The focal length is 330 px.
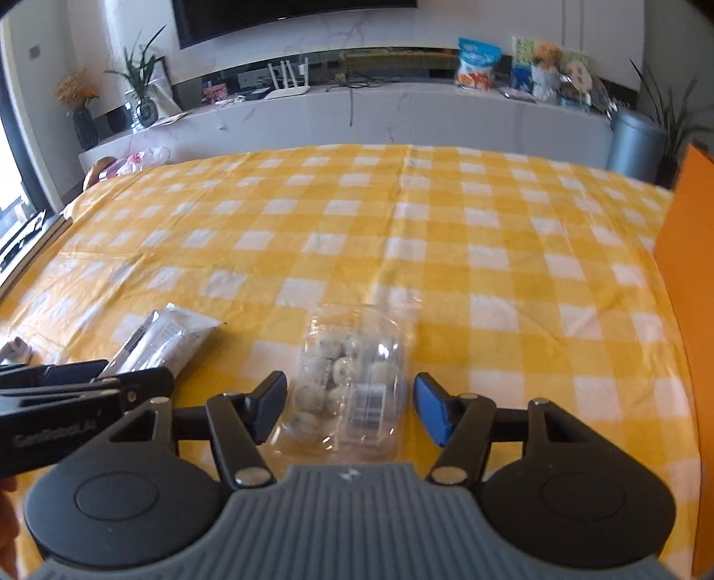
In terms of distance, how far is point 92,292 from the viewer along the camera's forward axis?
9.84 inches

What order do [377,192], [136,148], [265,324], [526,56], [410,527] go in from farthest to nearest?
[136,148], [526,56], [377,192], [265,324], [410,527]

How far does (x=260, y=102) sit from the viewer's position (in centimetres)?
128.5

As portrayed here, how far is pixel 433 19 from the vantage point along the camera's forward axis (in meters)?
1.069

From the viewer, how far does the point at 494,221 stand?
263 millimetres

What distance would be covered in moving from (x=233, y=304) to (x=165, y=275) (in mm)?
87

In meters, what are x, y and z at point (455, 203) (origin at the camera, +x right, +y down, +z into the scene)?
(0.093, -0.089, 0.287)

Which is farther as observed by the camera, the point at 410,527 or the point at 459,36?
the point at 459,36

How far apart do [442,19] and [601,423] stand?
163.5 cm

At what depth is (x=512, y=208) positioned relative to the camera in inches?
10.92

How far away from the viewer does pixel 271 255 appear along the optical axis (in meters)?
0.254

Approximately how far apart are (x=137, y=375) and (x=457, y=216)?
0.260m

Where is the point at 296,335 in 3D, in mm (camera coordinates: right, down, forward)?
(-34, 21, 196)

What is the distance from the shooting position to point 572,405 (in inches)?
5.65

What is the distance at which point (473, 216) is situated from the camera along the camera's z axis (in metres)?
0.271

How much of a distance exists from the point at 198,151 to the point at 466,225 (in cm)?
169.9

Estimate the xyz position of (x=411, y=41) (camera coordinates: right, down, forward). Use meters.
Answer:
(0.266, -1.184, 1.177)

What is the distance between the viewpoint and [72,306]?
0.785 feet

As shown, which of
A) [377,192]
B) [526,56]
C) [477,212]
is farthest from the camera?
[526,56]

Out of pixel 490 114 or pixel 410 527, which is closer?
pixel 410 527

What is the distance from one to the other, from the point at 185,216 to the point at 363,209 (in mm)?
194

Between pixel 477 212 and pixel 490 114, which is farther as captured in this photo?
pixel 490 114

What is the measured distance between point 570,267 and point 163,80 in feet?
7.035
